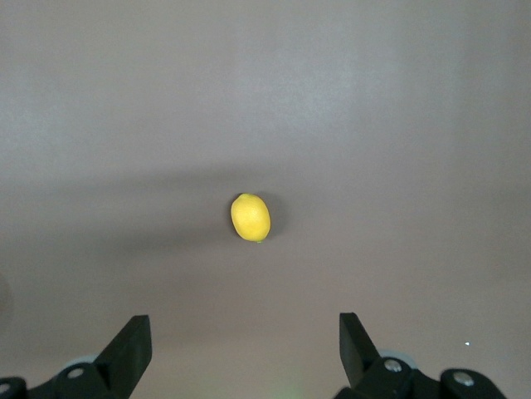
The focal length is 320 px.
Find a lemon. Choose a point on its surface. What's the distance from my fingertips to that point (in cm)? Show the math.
Where the fingertips would meet: at (246, 317), depth: about 16.4 cm
Lemon: at (250, 214), depth: about 52.2 cm
Ahead = object depth - fingertip depth = 52.2 - 16.4 = 35.8 cm
Right of the fingertips: about -1.8 cm
Down from the fingertips: about -3.8 cm
Straight-line distance = sqrt(ahead^2 + right^2 + down^2) = sqrt(35.8^2 + (-1.8)^2 + (-3.8)^2) = 36.0 cm
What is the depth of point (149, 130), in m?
0.541
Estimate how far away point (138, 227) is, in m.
0.577
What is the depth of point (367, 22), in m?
0.513
